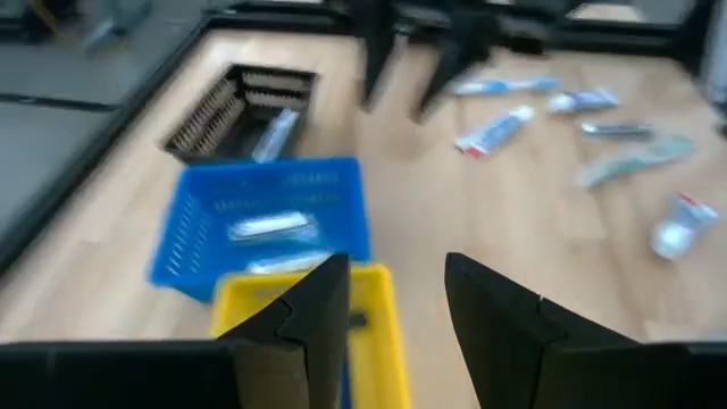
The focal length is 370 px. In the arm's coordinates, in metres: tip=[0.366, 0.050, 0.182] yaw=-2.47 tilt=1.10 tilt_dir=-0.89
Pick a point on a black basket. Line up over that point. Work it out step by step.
Black basket: pixel (218, 134)
Spot straight below the gripper: below the image
Gap right in the image: about -0.176 m
Gap up in the image: about 0.274 m
Image right, in the arm's axes = (cos(yaw), sin(yaw)) = (cos(-2.47), sin(-2.47)) = (-0.783, -0.622)
Image up, in the arm's axes = (-sin(yaw), cos(yaw)) = (0.622, -0.783)
Move = gap right * image right + gap up * image up = -0.176 * (-0.783, -0.622) + 0.274 * (0.622, -0.783) = (0.308, -0.105) m
New position = tip + move = (0.366, 0.050) + (0.308, -0.105) = (0.674, -0.055) m
Length of the move = sqrt(0.308^2 + (-0.105)^2) = 0.325 m
Lined up before the move (within 0.02 m)? 0.325 >= 0.02, so no
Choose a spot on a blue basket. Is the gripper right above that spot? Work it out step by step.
Blue basket: pixel (225, 193)
Spot straight below the gripper: below the image
Gap right in the image: about -0.140 m
Gap up in the image: about 0.177 m
Image right, in the arm's axes = (cos(yaw), sin(yaw)) = (cos(-2.47), sin(-2.47)) = (-0.783, -0.622)
Image up, in the arm's axes = (-sin(yaw), cos(yaw)) = (0.622, -0.783)
Move = gap right * image right + gap up * image up = -0.140 * (-0.783, -0.622) + 0.177 * (0.622, -0.783) = (0.220, -0.052) m
New position = tip + move = (0.366, 0.050) + (0.220, -0.052) = (0.586, -0.002) m
Length of the move = sqrt(0.220^2 + (-0.052)^2) = 0.226 m
Lined up (within 0.02 m)? 0.226 >= 0.02, so no
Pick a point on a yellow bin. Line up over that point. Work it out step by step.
Yellow bin: pixel (245, 291)
Spot straight below the gripper: below the image
Gap right in the image: about -0.095 m
Gap up in the image: about 0.070 m
Image right, in the arm's axes = (cos(yaw), sin(yaw)) = (cos(-2.47), sin(-2.47)) = (-0.783, -0.622)
Image up, in the arm's axes = (-sin(yaw), cos(yaw)) = (0.622, -0.783)
Move = gap right * image right + gap up * image up = -0.095 * (-0.783, -0.622) + 0.070 * (0.622, -0.783) = (0.118, 0.004) m
New position = tip + move = (0.366, 0.050) + (0.118, 0.004) = (0.484, 0.054) m
Length of the move = sqrt(0.118^2 + 0.004^2) = 0.118 m
Lined up before the move (within 0.02 m)? 0.118 >= 0.02, so no
